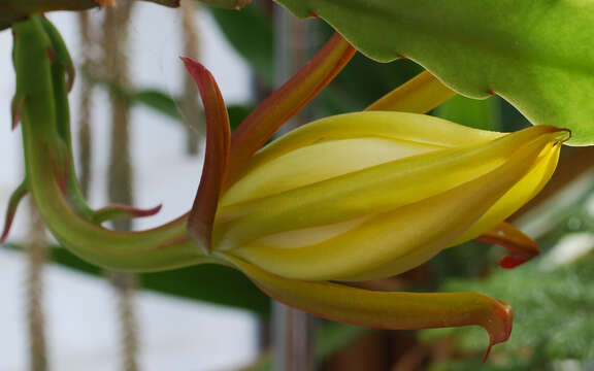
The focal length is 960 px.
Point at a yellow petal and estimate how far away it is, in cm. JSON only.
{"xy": [381, 210], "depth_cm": 26.3}
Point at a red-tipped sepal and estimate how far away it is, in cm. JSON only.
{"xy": [386, 304], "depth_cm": 26.2}
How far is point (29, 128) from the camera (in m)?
0.332
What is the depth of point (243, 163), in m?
0.296
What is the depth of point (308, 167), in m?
0.282
